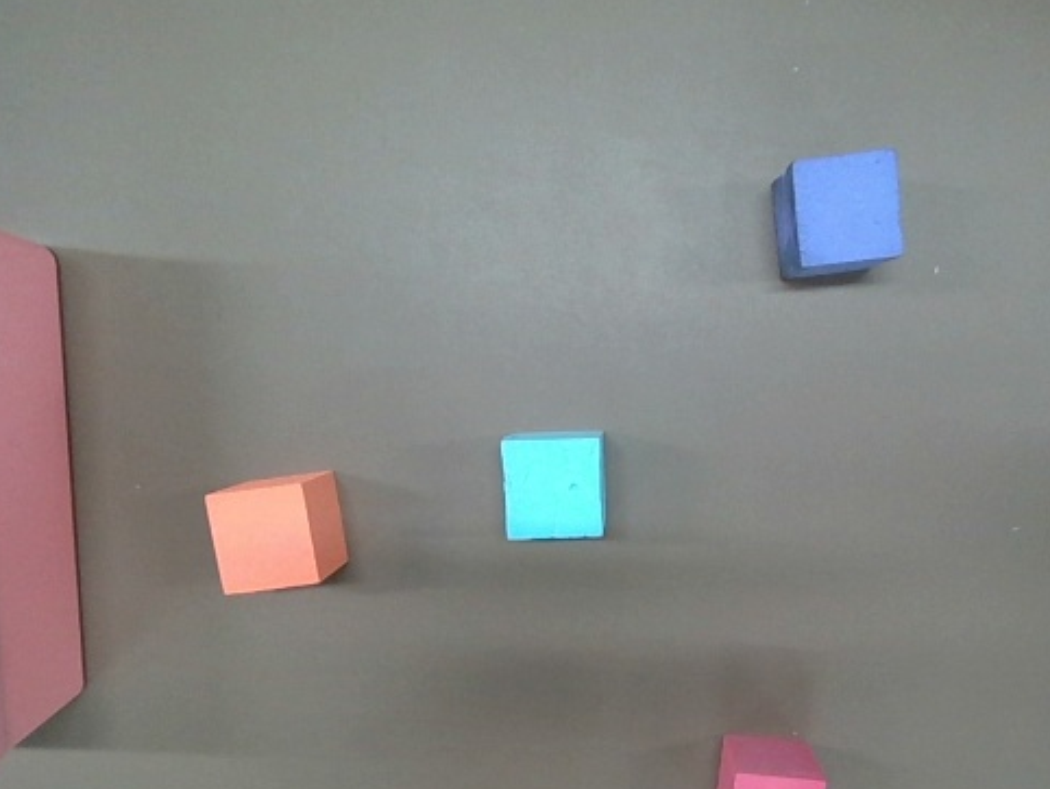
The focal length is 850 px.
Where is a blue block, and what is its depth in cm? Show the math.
Location: (552, 471)
Opposite edges: (553, 432), (553, 537)
Size in the image = 537 - 432 = 105 px
Physical size: about 6.2 cm
Distance from the camera = focal length * physical size / size in the image = 850 * 6.2 / 105 = 50.2 cm
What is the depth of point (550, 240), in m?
0.532
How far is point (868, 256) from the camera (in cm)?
47.9
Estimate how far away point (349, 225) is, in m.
0.531
